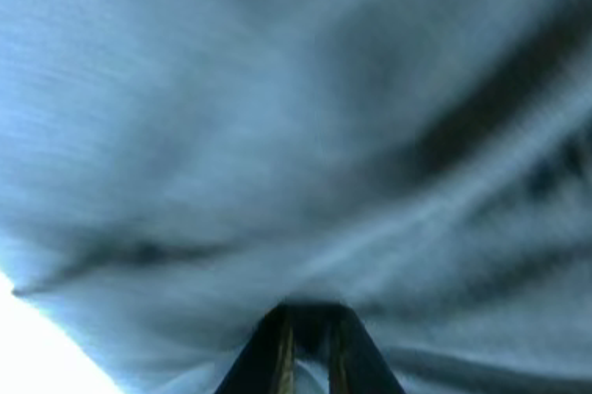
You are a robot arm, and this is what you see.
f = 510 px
[request] Is the cloth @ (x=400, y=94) positioned less than 10 centimeters from the arm's fingertips?
[reply] Yes.
